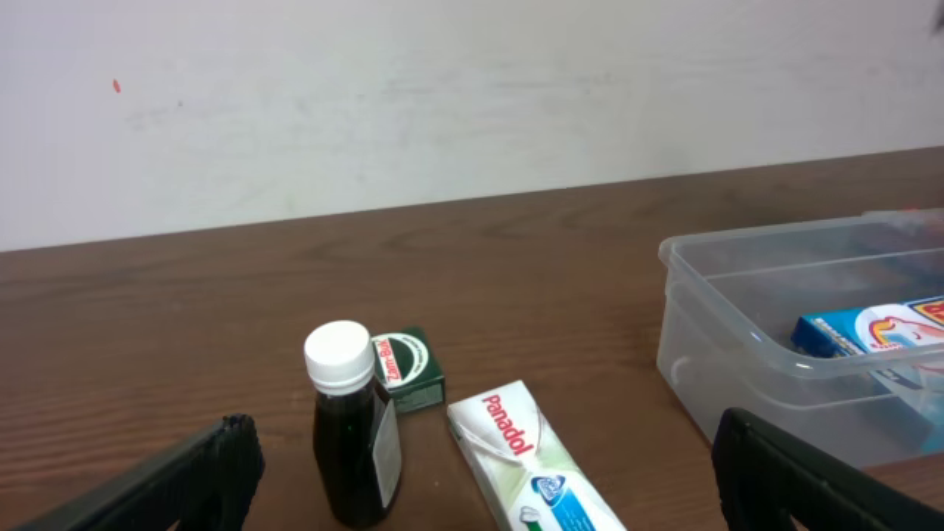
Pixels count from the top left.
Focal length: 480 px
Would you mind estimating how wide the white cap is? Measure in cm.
Approximately 2.8 centimetres.
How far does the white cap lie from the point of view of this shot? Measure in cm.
That's 20.7 centimetres.
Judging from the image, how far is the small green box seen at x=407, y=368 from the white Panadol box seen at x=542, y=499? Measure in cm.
The distance is about 12.6 centimetres.
